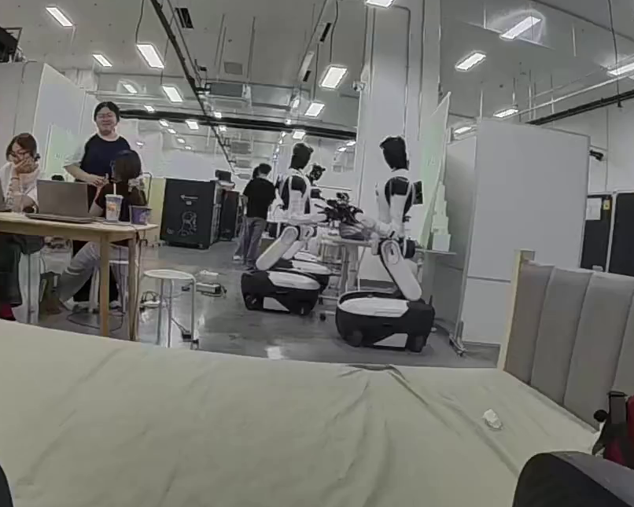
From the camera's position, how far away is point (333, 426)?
858 millimetres

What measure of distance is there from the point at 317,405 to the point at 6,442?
2.067ft

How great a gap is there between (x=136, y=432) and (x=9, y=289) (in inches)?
92.70

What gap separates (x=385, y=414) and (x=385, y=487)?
29.1 centimetres

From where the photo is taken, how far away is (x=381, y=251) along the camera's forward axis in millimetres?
3277

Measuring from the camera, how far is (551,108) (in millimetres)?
7630

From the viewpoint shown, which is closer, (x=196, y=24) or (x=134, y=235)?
(x=134, y=235)

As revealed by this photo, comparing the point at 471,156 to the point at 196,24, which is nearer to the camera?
the point at 471,156

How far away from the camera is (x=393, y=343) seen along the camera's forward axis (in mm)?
3160

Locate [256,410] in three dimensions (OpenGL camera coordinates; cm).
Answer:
(-11.9, -32.5, -88.4)

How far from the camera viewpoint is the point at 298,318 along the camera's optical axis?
3.838 metres

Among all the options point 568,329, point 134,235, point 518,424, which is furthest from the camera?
point 134,235

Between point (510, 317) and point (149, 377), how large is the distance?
1056 mm

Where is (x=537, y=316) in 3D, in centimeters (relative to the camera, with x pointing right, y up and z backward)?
(62.9, -18.0, -117.9)

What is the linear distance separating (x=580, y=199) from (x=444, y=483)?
3220mm

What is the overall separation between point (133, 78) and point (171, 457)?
853.5 cm

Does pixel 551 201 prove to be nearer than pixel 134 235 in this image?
No

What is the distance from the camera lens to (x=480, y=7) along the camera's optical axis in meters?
6.371

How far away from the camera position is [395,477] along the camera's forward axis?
681 mm

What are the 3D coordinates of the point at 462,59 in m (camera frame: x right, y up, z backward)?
(2.623, 3.368, -7.194)

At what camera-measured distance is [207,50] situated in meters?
7.947

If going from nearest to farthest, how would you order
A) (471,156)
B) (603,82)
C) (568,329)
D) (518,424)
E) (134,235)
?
(518,424)
(568,329)
(134,235)
(471,156)
(603,82)

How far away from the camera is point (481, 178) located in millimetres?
3194
